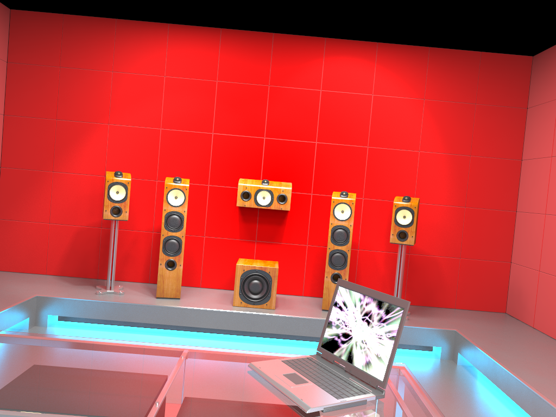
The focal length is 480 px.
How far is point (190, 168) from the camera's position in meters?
4.64

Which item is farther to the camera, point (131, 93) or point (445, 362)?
point (131, 93)

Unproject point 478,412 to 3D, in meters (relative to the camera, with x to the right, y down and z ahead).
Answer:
(1.24, 1.26, 2.97)

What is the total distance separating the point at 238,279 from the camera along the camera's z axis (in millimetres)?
4067

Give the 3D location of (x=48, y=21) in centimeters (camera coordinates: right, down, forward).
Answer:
(-218, -177, 457)

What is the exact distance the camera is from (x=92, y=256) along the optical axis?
4.66 metres

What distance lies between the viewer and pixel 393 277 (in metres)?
4.70

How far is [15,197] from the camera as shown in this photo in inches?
182

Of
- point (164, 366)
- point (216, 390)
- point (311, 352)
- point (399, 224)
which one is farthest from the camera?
point (399, 224)

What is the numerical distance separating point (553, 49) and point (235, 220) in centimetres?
327

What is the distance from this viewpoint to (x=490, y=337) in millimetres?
3794

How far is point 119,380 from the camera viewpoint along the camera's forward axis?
4.49ft

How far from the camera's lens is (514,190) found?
467 cm

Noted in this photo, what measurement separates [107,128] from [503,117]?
381cm

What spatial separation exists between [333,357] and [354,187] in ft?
10.5

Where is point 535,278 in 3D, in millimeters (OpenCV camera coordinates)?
(2274, 621, 4249)

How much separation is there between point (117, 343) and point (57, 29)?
393 centimetres

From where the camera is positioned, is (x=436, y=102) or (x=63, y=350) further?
(x=436, y=102)

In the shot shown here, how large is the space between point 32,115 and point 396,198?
137 inches

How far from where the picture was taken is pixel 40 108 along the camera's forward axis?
4.60 metres

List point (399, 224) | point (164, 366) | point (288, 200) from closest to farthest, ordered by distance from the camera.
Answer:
point (164, 366), point (399, 224), point (288, 200)

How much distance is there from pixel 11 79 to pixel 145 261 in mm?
2149

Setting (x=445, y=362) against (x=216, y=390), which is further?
(x=445, y=362)
